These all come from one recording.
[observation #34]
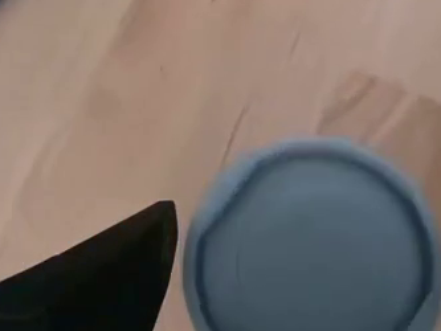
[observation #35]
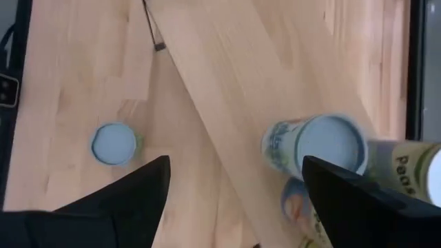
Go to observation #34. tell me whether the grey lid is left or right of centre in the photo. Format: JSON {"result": "right"}
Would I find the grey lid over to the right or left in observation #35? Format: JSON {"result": "left"}
